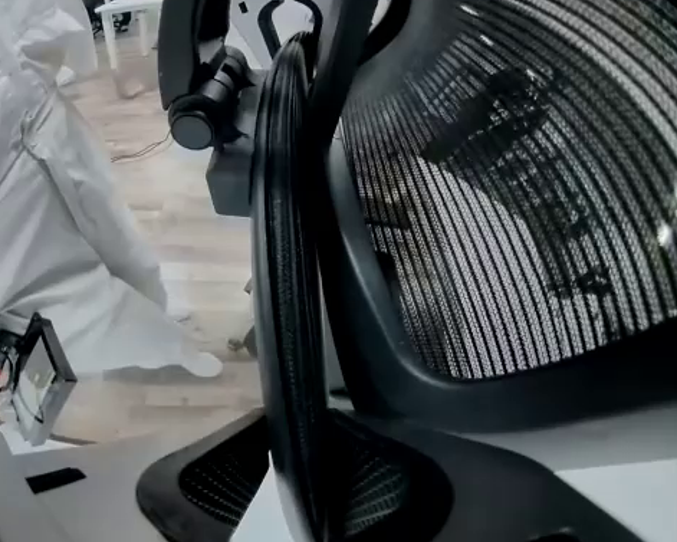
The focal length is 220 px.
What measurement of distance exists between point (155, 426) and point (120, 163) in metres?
1.504

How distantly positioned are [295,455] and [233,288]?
3.379ft

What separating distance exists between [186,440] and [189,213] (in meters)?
1.140

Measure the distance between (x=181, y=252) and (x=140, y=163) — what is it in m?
0.706

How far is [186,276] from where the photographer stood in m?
0.880

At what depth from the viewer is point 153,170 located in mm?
954

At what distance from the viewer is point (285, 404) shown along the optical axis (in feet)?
0.251

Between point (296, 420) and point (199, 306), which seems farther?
point (199, 306)

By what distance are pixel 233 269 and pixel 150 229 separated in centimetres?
50.5

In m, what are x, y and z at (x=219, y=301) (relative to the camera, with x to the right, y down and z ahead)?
(-0.564, 0.137, 0.920)

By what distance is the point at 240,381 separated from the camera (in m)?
0.838

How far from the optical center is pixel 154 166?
3.168ft

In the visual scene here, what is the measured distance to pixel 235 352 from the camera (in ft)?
2.863

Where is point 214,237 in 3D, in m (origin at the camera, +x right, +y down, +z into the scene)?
(-0.634, -0.187, 1.012)

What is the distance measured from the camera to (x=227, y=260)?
100.5 cm

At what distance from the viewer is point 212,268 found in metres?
0.956

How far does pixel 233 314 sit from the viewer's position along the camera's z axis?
36.74 inches

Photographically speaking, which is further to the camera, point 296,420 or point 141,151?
point 141,151

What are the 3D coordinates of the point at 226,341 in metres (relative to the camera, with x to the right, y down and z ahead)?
(-0.511, 0.321, 0.872)

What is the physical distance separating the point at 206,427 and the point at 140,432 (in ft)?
1.035

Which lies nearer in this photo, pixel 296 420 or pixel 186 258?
pixel 296 420
